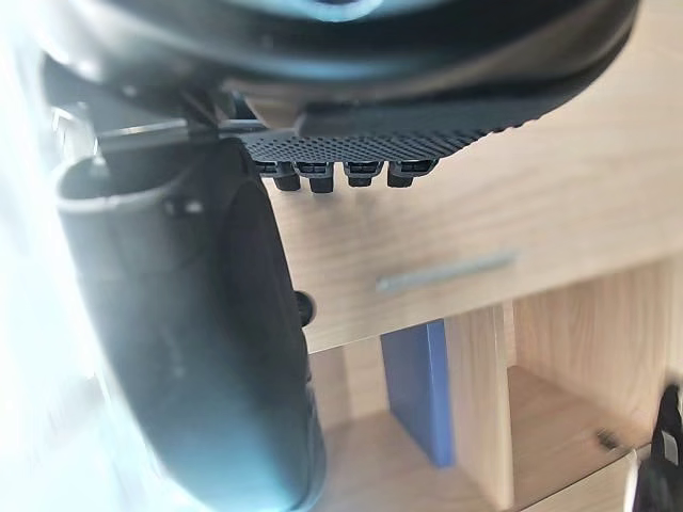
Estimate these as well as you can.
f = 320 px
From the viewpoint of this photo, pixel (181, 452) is 5.9 cm away.
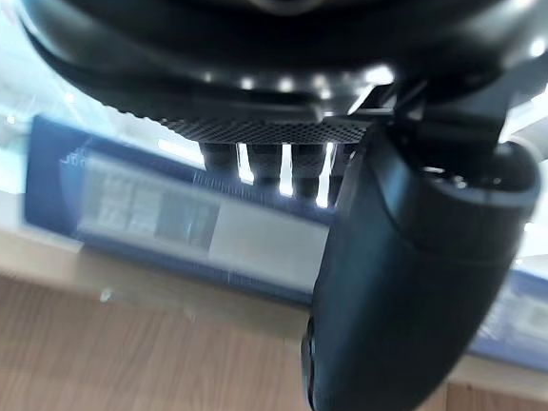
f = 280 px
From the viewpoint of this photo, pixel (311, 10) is 4.1 cm away.
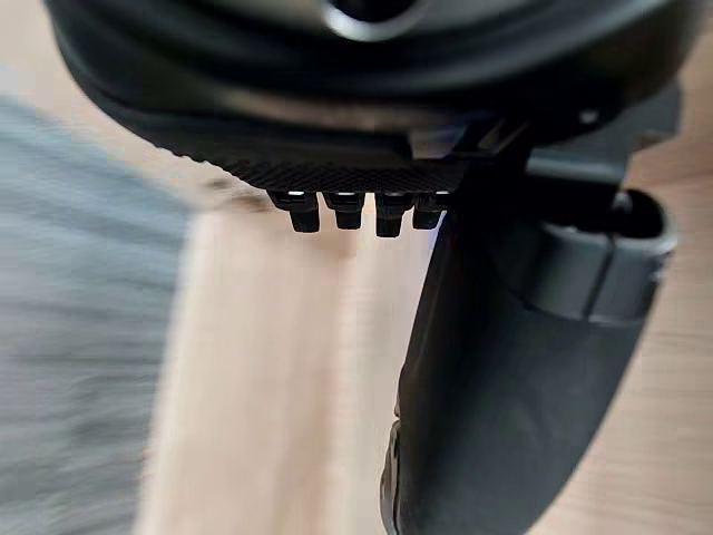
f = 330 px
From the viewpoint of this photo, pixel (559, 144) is 4.6 cm away.
